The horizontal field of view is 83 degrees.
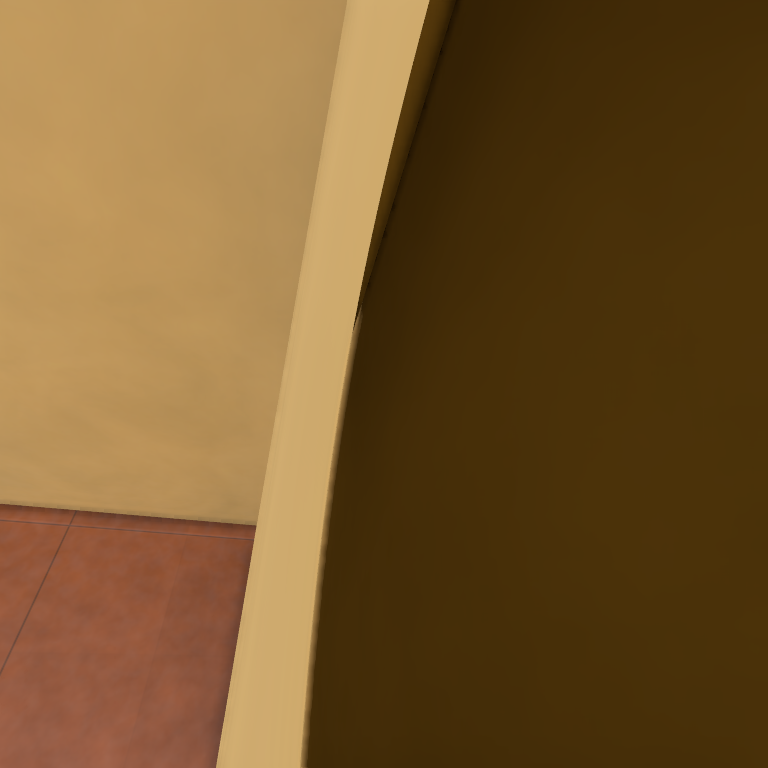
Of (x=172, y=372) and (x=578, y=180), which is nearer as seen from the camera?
(x=578, y=180)

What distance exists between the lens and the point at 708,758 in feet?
0.401

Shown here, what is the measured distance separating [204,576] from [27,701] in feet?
1.783

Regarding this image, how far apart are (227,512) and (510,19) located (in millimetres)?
1690

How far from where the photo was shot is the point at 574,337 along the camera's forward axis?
21.0cm

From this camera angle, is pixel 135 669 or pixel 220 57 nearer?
pixel 220 57

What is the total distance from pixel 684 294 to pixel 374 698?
0.428 meters

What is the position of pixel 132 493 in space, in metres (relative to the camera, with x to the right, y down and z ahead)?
(-0.890, 0.388, 1.537)

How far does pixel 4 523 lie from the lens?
4.993 ft

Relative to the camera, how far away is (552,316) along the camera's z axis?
230 millimetres

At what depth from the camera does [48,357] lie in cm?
104.2

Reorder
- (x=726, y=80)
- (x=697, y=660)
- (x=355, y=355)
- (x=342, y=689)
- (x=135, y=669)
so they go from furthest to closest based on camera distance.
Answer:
(x=135, y=669), (x=355, y=355), (x=342, y=689), (x=726, y=80), (x=697, y=660)

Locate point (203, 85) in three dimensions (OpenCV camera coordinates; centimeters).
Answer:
(-26.9, -44.5, 64.8)

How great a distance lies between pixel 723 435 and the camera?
133 mm

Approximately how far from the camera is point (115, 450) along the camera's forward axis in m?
1.339

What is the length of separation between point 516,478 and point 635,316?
10.5cm

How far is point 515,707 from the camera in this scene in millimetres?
207

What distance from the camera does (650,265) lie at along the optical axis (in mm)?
171

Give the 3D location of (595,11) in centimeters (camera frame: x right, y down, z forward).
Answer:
(11.6, -20.4, 23.8)

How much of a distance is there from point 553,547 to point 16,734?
173.4 cm

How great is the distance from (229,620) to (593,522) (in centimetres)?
167.1

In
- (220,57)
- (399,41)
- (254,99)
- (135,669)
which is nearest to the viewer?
(399,41)

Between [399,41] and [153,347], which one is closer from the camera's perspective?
[399,41]
